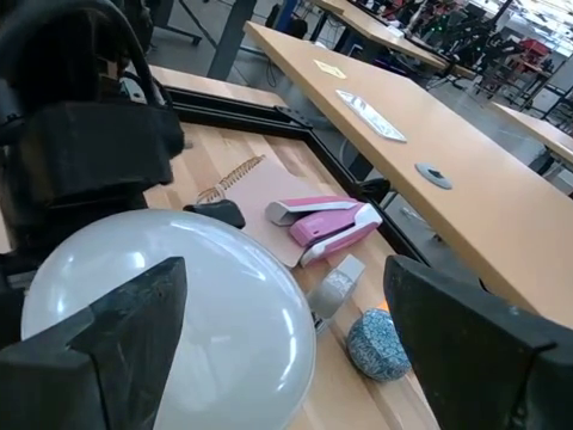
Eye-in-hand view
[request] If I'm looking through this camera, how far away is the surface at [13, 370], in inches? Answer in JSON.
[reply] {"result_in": 1.6}
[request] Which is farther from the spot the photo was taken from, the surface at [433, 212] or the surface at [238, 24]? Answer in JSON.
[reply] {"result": "surface at [238, 24]"}
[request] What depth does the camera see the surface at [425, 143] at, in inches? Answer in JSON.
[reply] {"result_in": 33.3}
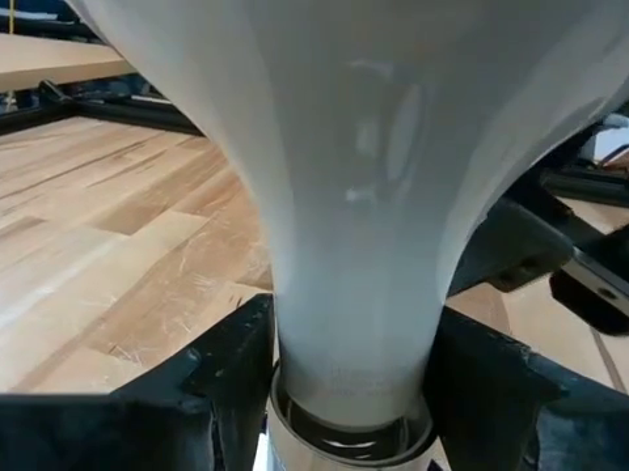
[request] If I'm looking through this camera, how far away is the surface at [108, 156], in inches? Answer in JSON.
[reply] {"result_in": 17.6}
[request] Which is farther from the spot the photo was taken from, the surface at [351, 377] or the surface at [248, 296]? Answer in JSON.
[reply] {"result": "surface at [248, 296]"}
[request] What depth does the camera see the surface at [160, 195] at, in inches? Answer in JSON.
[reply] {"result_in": 14.7}
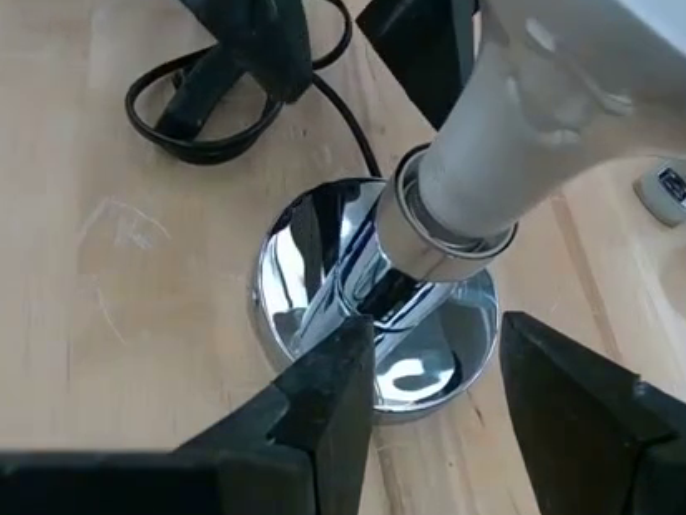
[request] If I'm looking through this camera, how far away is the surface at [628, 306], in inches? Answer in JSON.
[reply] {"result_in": 10.3}
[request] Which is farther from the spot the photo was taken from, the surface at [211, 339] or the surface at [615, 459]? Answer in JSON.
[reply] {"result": "surface at [211, 339]"}
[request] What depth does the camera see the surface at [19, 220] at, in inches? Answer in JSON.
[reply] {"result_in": 7.9}
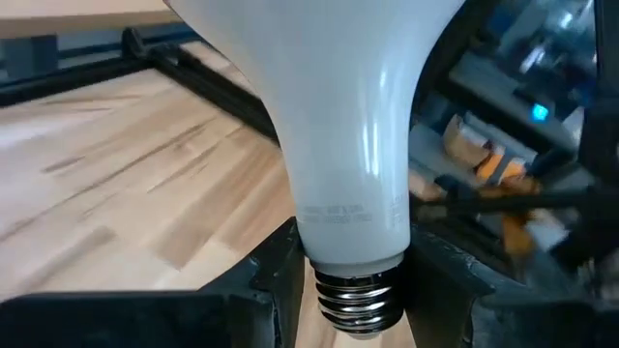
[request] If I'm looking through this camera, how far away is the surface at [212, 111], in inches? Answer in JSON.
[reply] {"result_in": 19.9}
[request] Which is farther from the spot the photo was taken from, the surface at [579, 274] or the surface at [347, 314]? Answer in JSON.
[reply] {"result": "surface at [579, 274]"}
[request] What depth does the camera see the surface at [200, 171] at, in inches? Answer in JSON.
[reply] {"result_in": 15.7}
